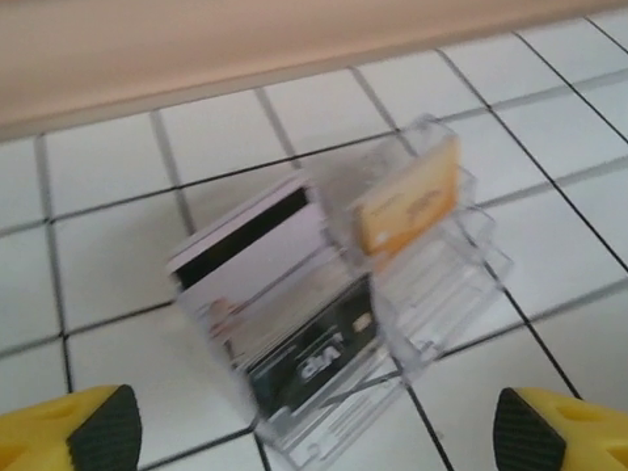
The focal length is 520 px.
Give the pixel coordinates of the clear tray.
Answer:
(470, 251)

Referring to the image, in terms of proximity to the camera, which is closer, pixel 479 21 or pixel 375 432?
pixel 375 432

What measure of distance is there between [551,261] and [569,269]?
1.4cm

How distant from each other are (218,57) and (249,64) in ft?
0.109

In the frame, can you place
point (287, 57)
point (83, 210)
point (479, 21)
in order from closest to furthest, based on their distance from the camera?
point (83, 210) < point (287, 57) < point (479, 21)

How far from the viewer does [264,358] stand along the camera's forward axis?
0.853ft

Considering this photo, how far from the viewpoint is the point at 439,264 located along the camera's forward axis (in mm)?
382

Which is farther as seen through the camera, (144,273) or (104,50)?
(104,50)

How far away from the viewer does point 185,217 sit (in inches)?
15.81

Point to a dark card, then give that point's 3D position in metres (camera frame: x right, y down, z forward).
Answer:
(315, 357), at (0.001, 0.066, 0.285)

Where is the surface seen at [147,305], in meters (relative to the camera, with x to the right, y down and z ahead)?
(-0.115, 0.048, 0.357)

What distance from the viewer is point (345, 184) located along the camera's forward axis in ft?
1.405

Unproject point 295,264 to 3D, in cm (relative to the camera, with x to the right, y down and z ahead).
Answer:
(-1.0, 1.6, 28.7)

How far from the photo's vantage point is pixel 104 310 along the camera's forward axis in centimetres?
35.3

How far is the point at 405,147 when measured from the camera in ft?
1.494

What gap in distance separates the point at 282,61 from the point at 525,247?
0.295 meters

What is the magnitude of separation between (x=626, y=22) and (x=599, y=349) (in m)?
0.435

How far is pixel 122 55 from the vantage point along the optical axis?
1.498 feet

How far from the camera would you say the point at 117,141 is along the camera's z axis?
0.445 m
